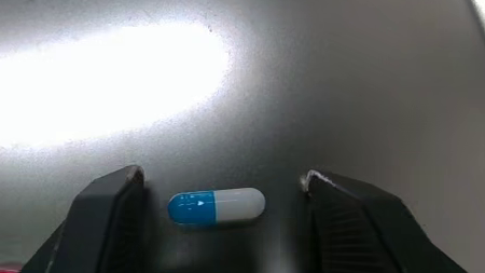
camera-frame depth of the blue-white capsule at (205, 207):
0.100 metres
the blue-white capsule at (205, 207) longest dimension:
0.023 metres
